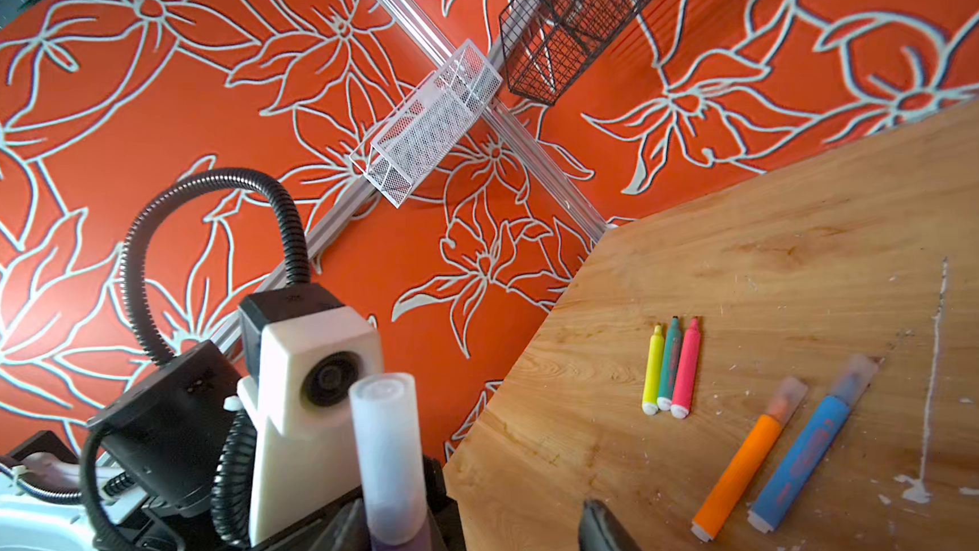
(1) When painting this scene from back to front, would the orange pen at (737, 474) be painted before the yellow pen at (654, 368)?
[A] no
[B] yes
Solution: A
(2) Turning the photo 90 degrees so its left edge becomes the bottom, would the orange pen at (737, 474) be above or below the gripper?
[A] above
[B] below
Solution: A
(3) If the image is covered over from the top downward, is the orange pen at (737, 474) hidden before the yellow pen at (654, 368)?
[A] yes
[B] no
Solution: B
